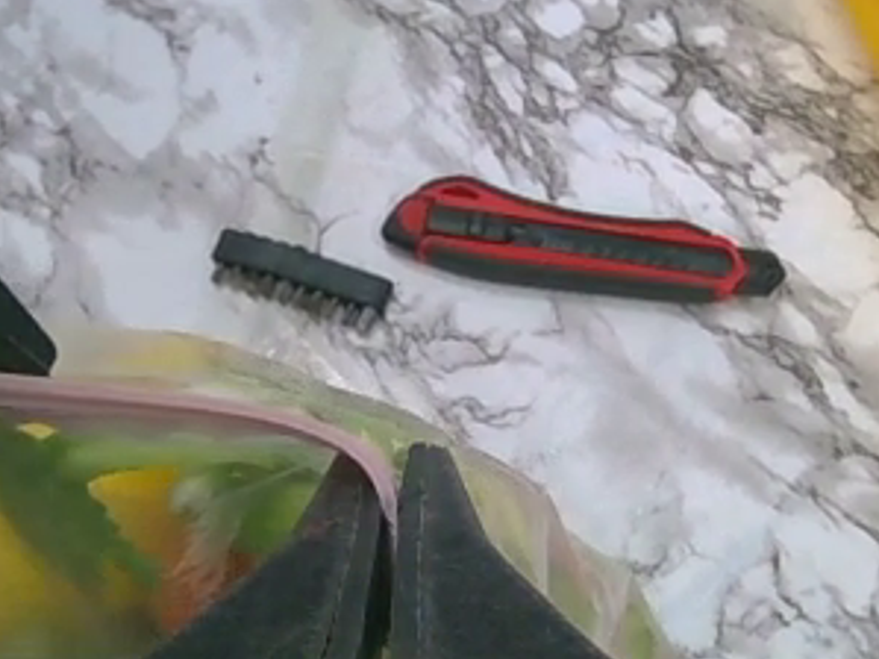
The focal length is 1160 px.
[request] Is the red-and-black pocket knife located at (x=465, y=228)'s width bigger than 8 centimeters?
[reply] No
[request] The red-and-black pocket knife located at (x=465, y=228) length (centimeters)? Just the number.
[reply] 15.8
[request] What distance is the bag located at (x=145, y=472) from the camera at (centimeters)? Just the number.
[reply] 15.3
